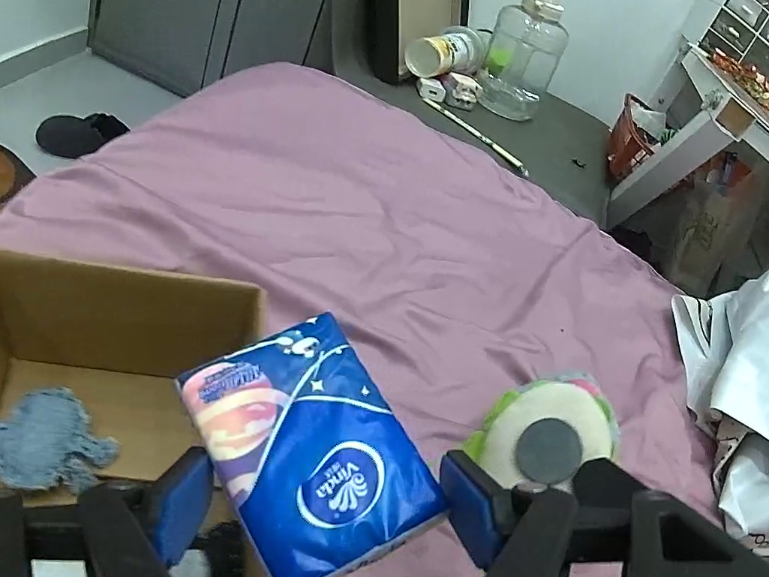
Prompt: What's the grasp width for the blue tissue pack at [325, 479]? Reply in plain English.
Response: 4.7 cm, roughly.

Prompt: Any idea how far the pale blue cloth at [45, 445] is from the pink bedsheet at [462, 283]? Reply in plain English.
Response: It's about 34.7 cm.

